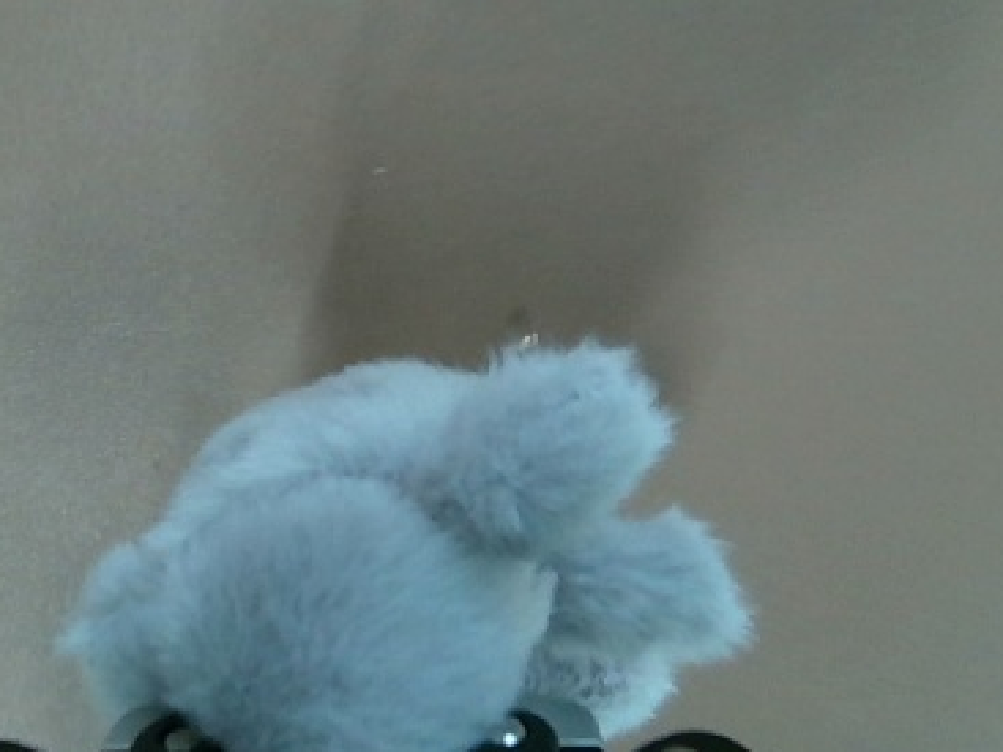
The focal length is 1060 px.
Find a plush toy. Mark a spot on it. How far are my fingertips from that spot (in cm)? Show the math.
Where the fingertips would meet: pixel (368, 649), depth ≈ 16.4 cm
Plush toy: pixel (392, 559), depth ≈ 12.1 cm
Ahead = object depth - fingertip depth = 12.1 - 16.4 = -4.3 cm
Right of the fingertips ≈ 0.6 cm
Down from the fingertips ≈ -2.6 cm
Total distance = √(ahead² + right² + down²) = √((-4.3)² + 0.6² + (-2.6)²) = 5.1 cm
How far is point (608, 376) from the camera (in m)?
0.124
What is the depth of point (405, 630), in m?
0.116
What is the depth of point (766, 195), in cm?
20.7
